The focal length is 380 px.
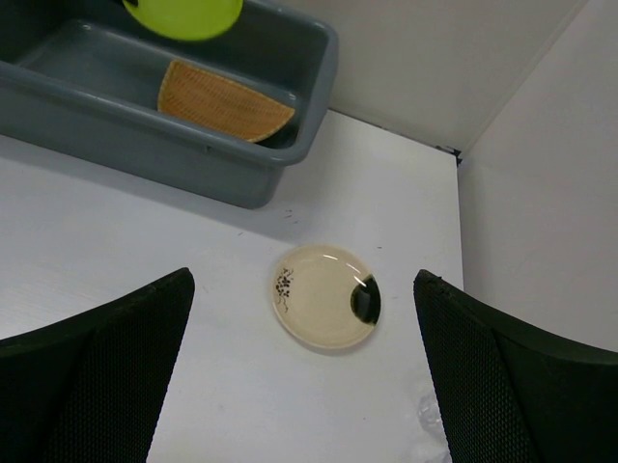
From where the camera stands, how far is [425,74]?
2.284 ft

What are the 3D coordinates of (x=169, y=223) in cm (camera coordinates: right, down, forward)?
(-20.0, -0.7, 51.2)

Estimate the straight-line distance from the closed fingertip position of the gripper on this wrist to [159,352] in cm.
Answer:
5.7

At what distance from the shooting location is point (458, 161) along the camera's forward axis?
821 millimetres

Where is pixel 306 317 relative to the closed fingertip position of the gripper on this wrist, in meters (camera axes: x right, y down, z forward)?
(-0.008, 0.094, 0.333)

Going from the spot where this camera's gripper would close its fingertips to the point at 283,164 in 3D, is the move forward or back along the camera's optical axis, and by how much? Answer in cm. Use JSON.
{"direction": "forward", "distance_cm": 29.0}

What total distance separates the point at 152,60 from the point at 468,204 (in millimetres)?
654

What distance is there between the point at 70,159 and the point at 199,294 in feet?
0.907

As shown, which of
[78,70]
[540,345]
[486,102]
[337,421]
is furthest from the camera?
[486,102]

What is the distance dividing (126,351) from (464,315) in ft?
0.288

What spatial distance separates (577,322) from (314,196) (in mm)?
385

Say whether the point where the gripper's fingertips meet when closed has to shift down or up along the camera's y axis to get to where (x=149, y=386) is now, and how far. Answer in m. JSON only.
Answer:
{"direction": "down", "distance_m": 0.027}

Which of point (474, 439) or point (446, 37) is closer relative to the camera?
point (474, 439)

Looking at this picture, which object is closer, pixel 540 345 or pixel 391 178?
pixel 540 345

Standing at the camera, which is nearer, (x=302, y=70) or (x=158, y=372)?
(x=158, y=372)

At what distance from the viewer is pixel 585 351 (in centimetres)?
7.2

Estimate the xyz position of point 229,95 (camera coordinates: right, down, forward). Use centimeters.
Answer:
(-15.4, -23.3, 66.1)

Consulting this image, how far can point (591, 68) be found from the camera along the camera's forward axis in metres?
0.499

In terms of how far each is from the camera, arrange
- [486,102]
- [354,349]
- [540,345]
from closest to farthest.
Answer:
[540,345] → [354,349] → [486,102]

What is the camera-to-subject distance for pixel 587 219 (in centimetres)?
42.7

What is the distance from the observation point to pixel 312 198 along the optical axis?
0.608 m

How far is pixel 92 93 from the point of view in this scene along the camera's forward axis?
0.416 meters

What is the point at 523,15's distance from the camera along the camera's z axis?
1.917ft

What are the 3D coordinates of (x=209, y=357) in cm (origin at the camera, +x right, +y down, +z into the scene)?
(-12.3, 14.6, 42.8)

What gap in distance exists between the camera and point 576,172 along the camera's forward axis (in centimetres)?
46.8

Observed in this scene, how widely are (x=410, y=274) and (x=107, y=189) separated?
0.450m

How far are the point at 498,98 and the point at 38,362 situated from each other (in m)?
0.788
